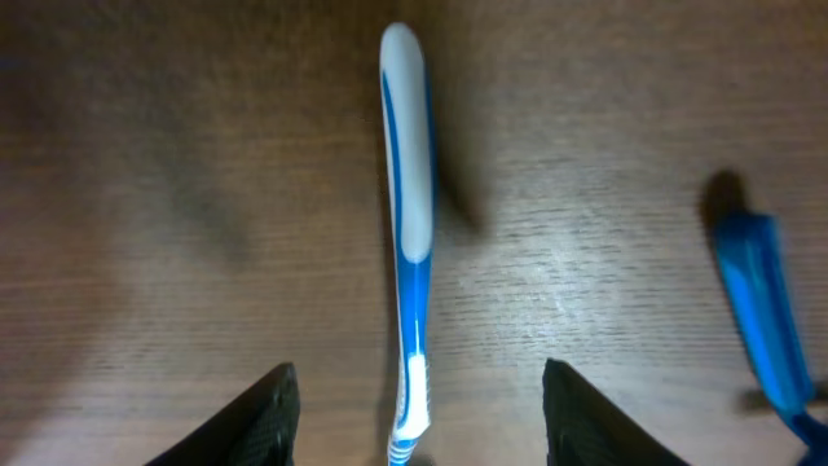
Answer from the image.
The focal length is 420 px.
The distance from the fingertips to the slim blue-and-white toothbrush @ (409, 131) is 5.6 centimeters.
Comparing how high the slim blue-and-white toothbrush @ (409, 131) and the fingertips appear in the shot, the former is higher.
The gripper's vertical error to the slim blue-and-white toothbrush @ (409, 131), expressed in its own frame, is 5.4 centimeters up.
